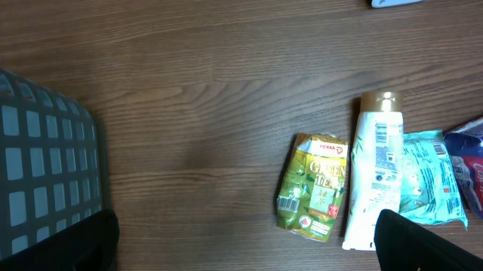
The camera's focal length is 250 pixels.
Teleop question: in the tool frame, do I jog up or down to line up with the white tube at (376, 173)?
Down.
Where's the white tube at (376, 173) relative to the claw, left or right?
Right.
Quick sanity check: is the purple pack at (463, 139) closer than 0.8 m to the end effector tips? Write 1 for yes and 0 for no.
1
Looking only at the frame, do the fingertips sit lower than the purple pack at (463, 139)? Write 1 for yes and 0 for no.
1.
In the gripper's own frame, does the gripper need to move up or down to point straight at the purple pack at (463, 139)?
Down.
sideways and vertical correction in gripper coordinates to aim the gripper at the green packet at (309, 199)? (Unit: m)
Right: 0.087 m; down: 0.139 m.
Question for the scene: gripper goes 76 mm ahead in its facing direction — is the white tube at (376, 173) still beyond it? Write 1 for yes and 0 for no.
1
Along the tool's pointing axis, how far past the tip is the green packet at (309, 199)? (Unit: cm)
~17.7 cm.
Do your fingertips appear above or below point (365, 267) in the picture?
Above.
